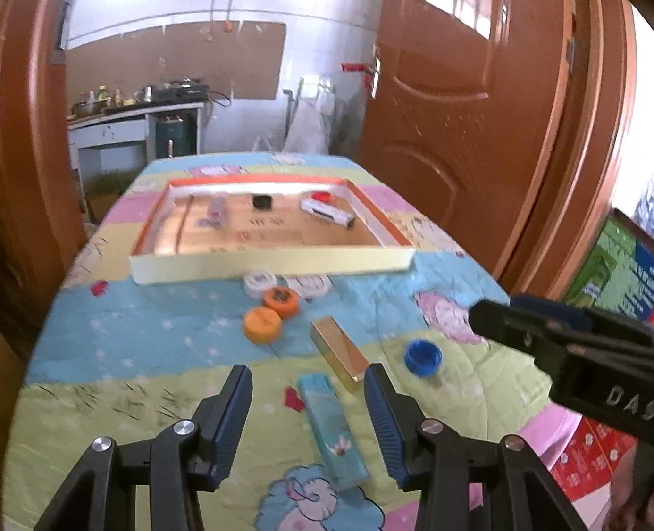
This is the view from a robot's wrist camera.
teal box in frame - True
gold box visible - True
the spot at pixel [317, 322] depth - 221 mm
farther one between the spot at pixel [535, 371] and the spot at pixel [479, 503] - The spot at pixel [535, 371]
